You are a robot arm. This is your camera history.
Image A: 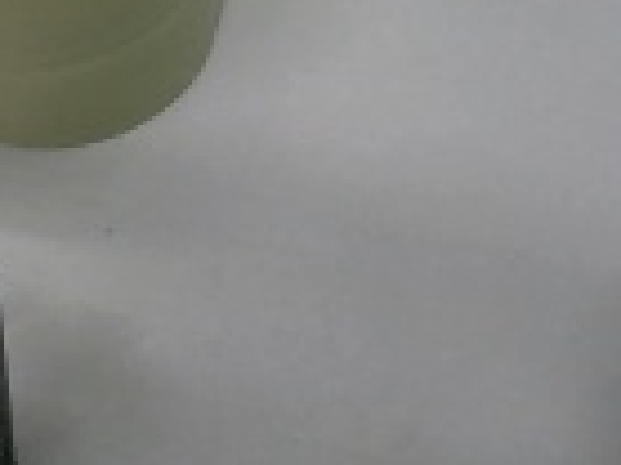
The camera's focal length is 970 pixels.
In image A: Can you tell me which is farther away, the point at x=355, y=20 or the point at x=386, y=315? That would be the point at x=355, y=20.
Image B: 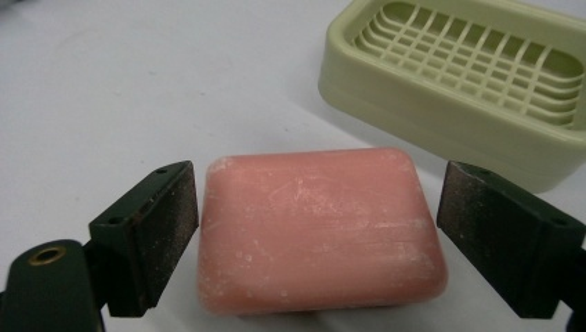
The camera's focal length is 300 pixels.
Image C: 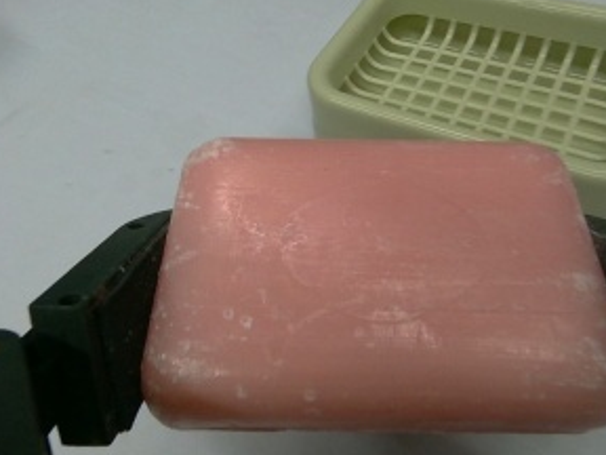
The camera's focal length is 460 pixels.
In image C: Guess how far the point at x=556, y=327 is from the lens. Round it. Around 6 cm.
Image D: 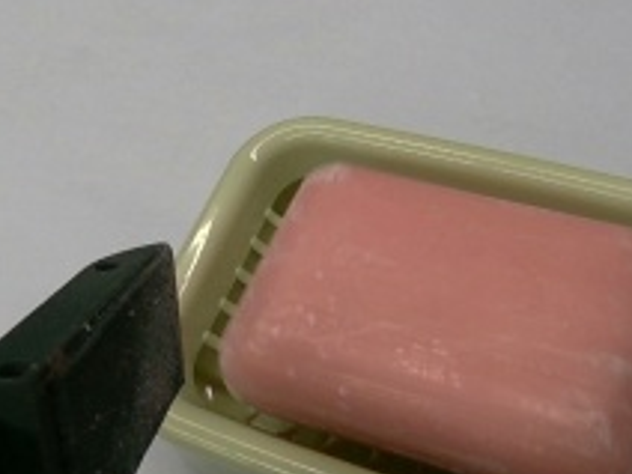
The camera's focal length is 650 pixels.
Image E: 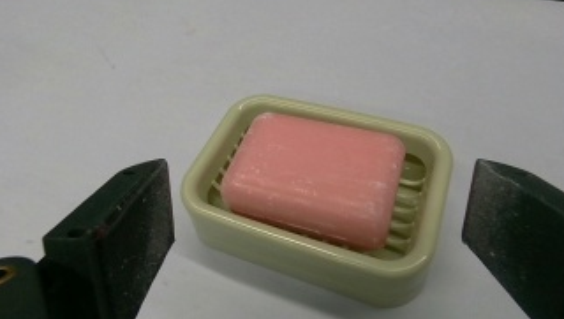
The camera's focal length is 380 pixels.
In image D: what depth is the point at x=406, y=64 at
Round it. It's 21 cm away.
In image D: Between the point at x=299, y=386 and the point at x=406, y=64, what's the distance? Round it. About 13 cm apart.
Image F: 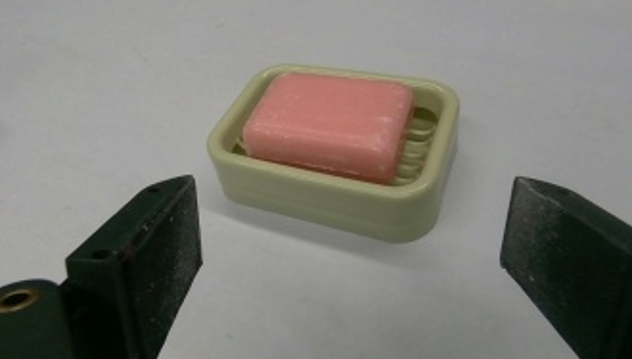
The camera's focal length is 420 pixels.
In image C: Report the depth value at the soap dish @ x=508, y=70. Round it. It's about 17 cm away.
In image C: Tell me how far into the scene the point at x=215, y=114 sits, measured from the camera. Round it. About 22 cm from the camera.
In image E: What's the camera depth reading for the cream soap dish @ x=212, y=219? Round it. Estimated at 18 cm.
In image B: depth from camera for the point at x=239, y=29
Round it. 20 cm, roughly.
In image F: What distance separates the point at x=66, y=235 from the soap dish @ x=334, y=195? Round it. Looks like 16 cm.
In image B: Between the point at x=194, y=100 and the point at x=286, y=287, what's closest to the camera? The point at x=286, y=287.
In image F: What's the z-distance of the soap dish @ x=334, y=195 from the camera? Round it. Depth: 19 cm.
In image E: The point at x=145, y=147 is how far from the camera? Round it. Roughly 25 cm.
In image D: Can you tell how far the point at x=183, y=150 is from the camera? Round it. The point at x=183, y=150 sits about 21 cm away.
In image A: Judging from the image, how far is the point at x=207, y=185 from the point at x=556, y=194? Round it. Close to 4 cm.
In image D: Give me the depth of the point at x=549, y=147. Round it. 19 cm or so.
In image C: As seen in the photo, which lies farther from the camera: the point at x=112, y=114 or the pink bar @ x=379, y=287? The point at x=112, y=114 lies farther out.
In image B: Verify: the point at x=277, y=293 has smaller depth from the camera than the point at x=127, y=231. no
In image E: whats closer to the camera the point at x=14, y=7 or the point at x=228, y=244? The point at x=228, y=244.
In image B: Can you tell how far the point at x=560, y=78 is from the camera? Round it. 14 cm from the camera.
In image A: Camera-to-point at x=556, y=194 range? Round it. The point at x=556, y=194 sits about 12 cm away.
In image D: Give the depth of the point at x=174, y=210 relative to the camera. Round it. 20 cm from the camera.
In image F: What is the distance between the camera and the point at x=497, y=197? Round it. Its depth is about 21 cm.
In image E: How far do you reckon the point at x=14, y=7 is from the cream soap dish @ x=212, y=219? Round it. 37 cm or so.
